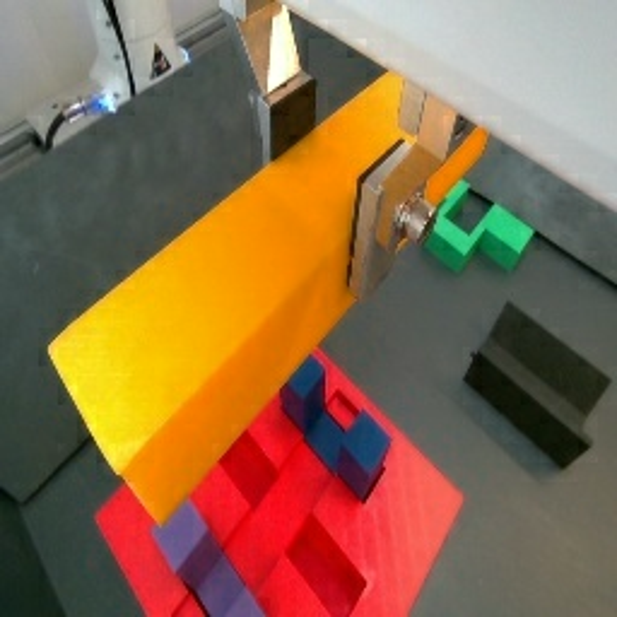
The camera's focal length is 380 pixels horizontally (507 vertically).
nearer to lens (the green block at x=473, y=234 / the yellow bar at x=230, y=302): yellow bar
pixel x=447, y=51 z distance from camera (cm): 6
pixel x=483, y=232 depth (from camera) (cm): 52
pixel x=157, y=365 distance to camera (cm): 11
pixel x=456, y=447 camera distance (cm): 41
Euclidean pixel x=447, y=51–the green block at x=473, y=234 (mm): 498
